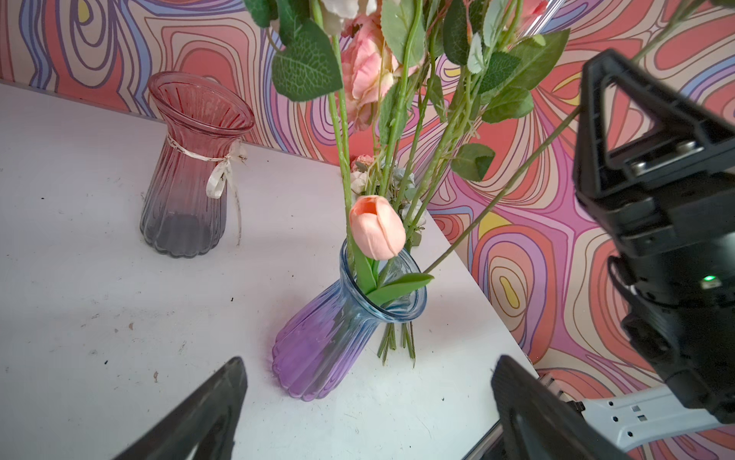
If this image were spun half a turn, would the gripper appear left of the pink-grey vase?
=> yes
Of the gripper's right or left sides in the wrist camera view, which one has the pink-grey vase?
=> left
